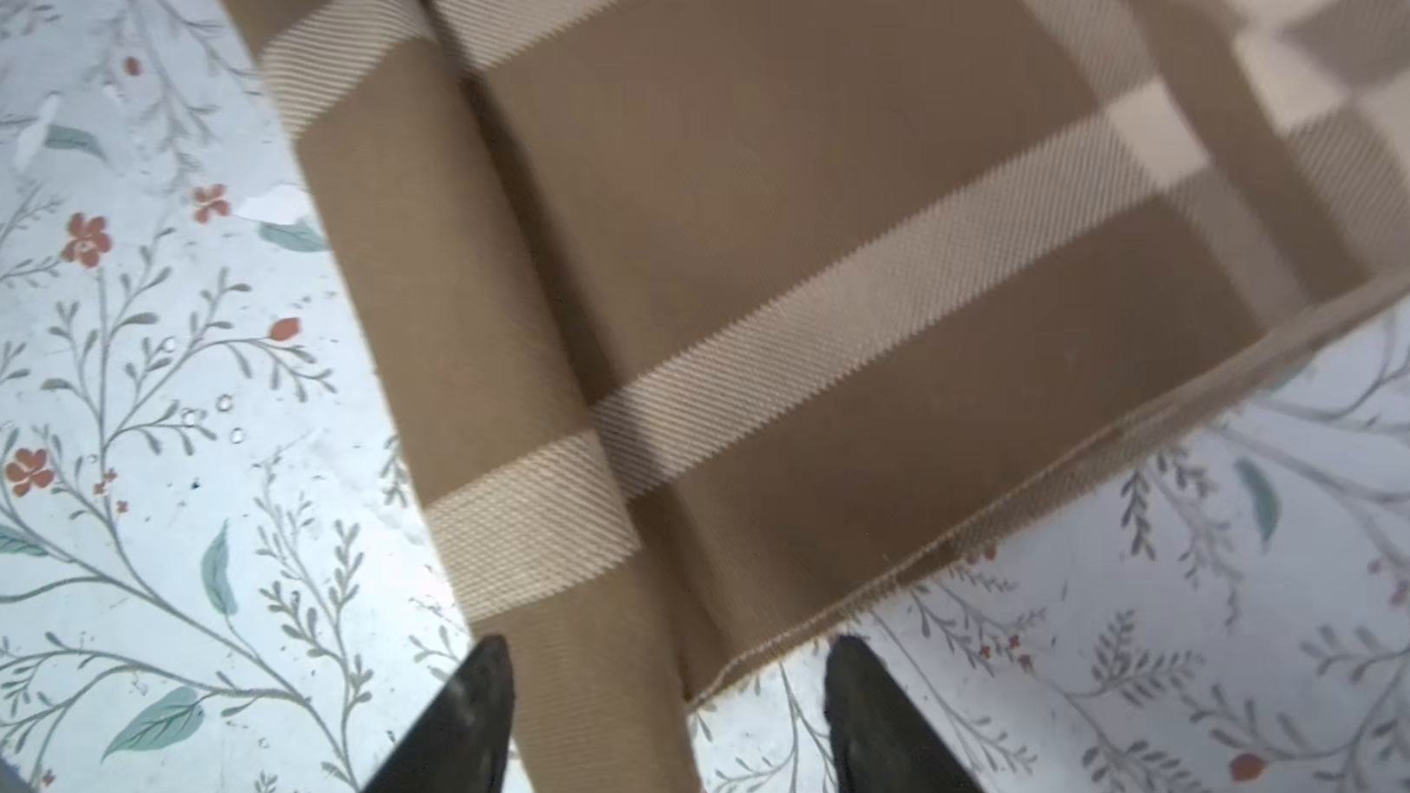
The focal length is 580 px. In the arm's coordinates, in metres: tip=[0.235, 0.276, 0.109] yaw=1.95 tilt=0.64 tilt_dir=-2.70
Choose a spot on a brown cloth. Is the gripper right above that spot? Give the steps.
Brown cloth: at (846, 171)
Going straight down, the gripper lands at: (686, 568)
Offset right in the picture ≈ 0.055 m
Offset up in the picture ≈ 0.124 m
Picture right, in the arm's axes = (cos(yaw), sin(yaw)) = (cos(1.95), sin(1.95)) = (-0.370, 0.929)
Picture up, in the arm's axes = (-sin(yaw), cos(yaw)) = (-0.929, -0.370)
Move = offset right × picture right + offset up × picture up = 0.055 × (-0.370, 0.929) + 0.124 × (-0.929, -0.370) = (-0.136, 0.005) m
New position = tip + move = (0.235, 0.276) + (-0.136, 0.005) = (0.099, 0.281) m
Length of the move = √((-0.136)² + 0.005²) = 0.136 m
Lined up (within 0.02 m)? 0.136 ≥ 0.02, so no
